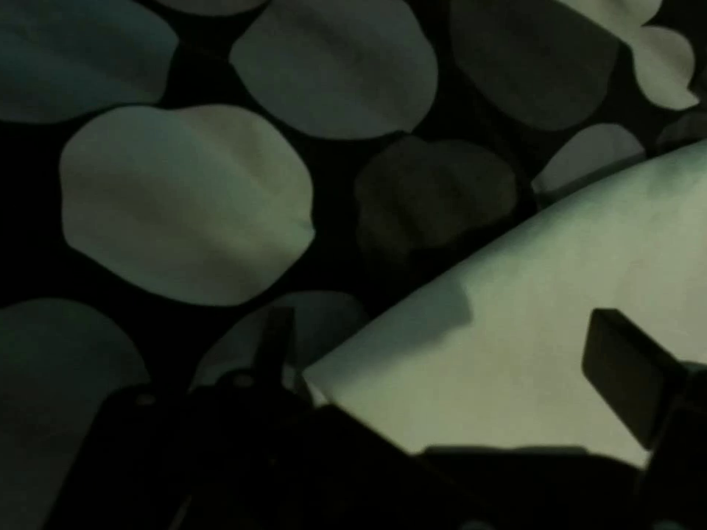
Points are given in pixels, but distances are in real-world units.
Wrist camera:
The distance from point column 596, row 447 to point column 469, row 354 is 111 mm.
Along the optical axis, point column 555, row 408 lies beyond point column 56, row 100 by 64 mm.
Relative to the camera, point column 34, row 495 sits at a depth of 136 mm.
